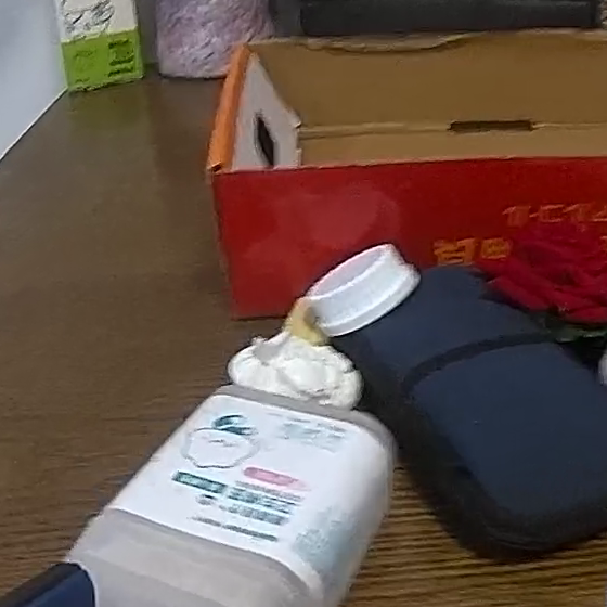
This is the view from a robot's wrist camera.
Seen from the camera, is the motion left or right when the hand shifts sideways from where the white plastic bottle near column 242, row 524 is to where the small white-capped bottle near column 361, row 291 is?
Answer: right
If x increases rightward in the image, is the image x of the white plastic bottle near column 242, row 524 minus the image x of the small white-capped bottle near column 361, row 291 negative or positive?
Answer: negative
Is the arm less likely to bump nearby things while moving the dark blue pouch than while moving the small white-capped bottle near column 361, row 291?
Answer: no
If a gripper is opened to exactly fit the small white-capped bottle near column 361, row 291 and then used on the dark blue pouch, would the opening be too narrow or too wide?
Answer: too narrow
